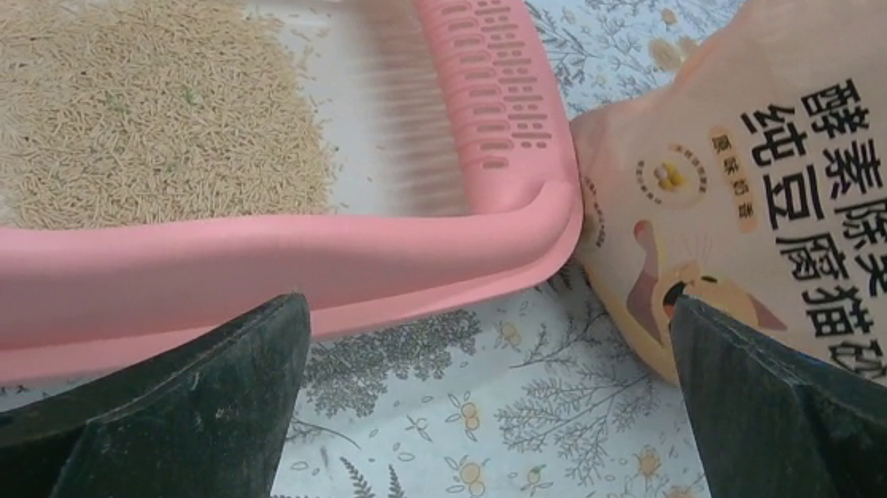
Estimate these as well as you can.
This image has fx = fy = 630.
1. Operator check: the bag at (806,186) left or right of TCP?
right
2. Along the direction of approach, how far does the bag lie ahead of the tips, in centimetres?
~11.8 cm
